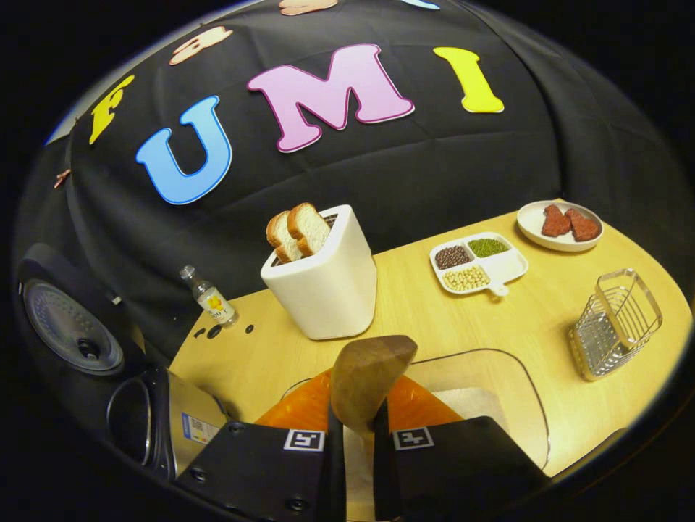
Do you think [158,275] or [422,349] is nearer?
[422,349]

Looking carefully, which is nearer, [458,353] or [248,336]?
[458,353]

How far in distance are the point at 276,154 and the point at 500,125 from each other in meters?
0.654

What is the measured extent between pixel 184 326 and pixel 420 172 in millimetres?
971

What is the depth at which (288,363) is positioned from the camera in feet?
1.138

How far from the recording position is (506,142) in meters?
0.491

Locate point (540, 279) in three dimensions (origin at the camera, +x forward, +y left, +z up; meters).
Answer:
(0.277, -0.313, -0.032)

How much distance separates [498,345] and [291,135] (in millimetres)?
587

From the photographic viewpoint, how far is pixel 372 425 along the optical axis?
7.7cm

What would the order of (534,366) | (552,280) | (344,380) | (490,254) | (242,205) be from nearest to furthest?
(344,380) → (534,366) → (552,280) → (490,254) → (242,205)

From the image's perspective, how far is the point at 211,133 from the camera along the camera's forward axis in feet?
1.320

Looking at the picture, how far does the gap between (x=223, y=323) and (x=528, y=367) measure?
618 mm

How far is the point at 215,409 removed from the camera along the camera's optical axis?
21.7cm

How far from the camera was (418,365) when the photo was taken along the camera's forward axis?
0.258m

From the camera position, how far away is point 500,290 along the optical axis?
0.288m

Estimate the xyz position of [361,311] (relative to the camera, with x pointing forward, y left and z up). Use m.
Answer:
(0.328, -0.020, -0.083)

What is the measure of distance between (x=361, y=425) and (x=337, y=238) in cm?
25.3

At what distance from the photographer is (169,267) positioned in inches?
22.47

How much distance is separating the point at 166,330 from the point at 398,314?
0.901 metres

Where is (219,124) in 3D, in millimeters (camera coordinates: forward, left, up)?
(395, 310, 373)

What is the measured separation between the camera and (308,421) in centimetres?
7.4

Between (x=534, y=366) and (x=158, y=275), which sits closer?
(x=534, y=366)

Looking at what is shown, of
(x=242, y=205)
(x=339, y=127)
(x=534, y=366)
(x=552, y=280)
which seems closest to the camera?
(x=534, y=366)
